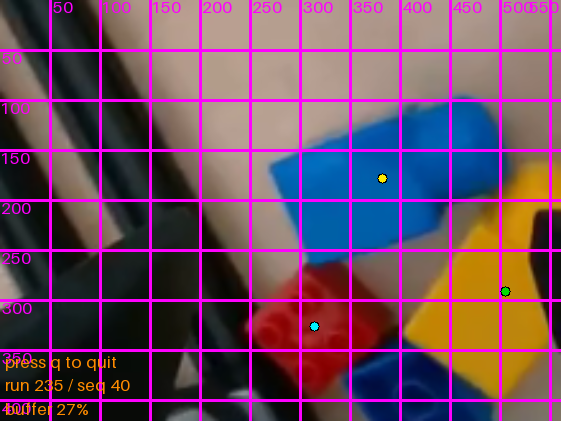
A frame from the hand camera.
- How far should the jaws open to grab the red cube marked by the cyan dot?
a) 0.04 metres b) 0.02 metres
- a)
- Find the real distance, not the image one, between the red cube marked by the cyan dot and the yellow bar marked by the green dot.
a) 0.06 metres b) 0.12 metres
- a)
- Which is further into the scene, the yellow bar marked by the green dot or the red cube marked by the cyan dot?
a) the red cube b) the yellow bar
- a)
